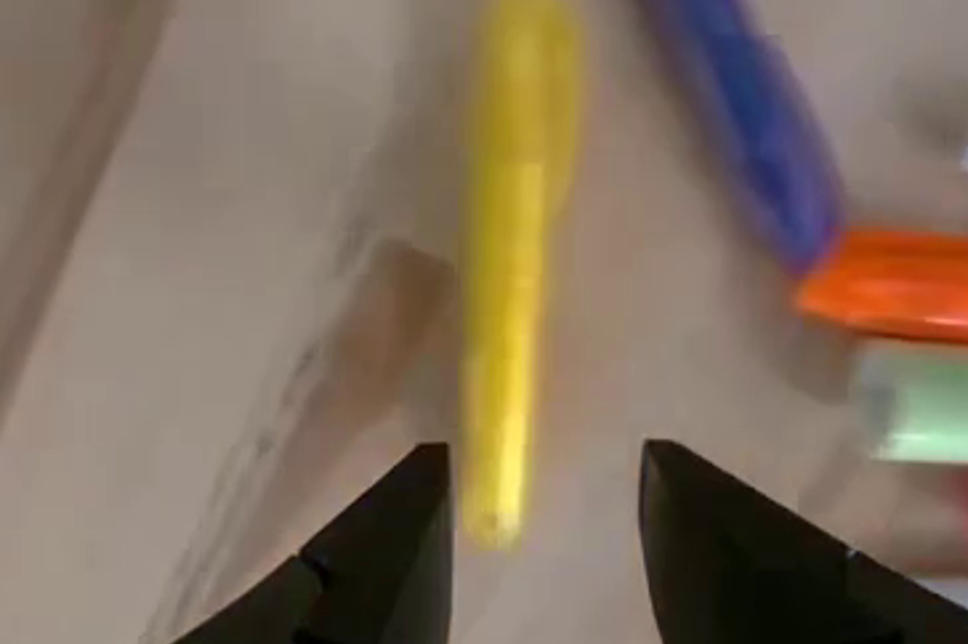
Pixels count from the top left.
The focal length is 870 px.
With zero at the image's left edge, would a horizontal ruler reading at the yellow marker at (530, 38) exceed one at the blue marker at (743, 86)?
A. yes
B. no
B
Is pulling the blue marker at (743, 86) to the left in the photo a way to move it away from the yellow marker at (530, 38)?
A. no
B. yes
A
